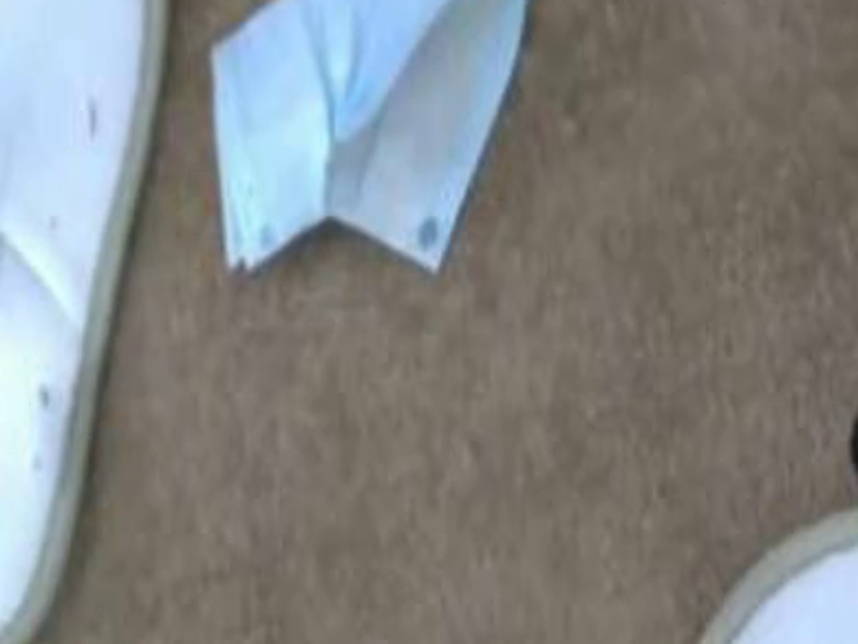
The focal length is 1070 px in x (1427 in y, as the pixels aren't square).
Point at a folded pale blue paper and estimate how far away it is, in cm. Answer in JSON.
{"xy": [369, 93], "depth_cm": 36.8}
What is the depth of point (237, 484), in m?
0.378
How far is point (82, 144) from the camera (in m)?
0.410
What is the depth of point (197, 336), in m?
0.396
